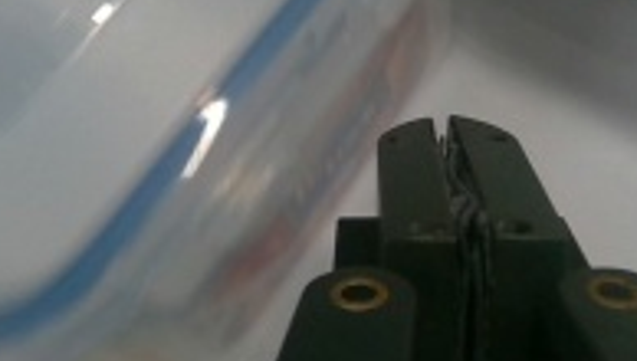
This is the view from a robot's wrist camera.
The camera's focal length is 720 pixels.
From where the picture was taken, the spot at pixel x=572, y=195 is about 15 cm away.
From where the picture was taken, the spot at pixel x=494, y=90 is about 17 cm away.
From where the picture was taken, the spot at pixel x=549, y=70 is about 16 cm away.
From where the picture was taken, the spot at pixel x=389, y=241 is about 8 cm away.
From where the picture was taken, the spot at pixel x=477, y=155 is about 10 cm away.
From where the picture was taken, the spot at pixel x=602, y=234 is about 14 cm away.
